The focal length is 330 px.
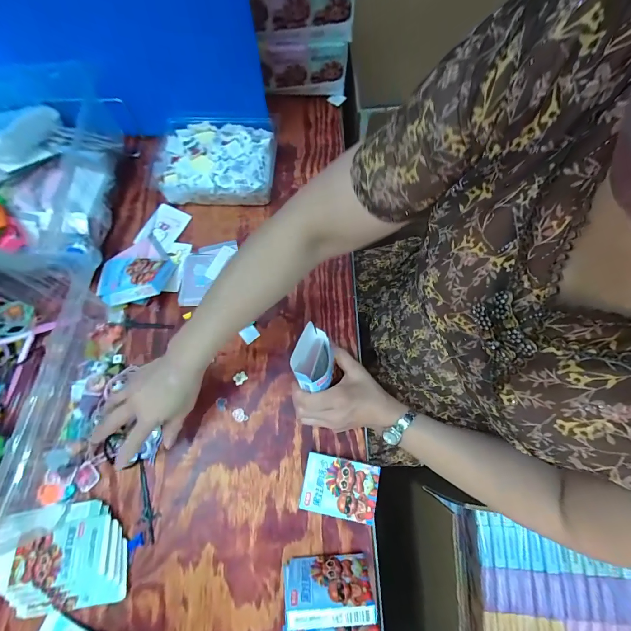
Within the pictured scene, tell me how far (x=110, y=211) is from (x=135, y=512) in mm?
479

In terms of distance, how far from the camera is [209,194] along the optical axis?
0.547m

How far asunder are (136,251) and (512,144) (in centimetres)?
55.1

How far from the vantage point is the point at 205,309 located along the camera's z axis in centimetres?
35.2

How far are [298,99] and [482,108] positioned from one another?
23.46 inches

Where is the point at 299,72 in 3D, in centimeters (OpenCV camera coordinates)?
(-3.0, -46.3, 62.1)

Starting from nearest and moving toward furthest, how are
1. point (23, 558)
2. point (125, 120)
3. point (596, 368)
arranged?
1. point (596, 368)
2. point (23, 558)
3. point (125, 120)

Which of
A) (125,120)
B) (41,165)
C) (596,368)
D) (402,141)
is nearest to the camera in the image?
(596,368)

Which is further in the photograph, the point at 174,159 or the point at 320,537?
the point at 174,159

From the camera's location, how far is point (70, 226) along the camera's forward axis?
51.9cm

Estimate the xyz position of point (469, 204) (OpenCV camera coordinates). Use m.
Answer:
(0.116, -0.084, 0.247)

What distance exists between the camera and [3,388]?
0.490 metres

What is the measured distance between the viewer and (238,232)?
0.562 meters

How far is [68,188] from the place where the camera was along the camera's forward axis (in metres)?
0.511

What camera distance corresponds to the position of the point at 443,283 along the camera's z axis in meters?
0.278

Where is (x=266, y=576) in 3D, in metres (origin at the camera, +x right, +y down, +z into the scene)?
(-0.060, 0.317, 0.396)

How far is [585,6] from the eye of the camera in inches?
6.29

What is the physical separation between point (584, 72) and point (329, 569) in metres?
0.482

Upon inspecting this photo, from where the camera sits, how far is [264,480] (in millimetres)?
428

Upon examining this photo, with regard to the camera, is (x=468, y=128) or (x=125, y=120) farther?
(x=125, y=120)

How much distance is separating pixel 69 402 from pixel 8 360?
0.129 metres

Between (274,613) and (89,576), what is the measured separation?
224 mm
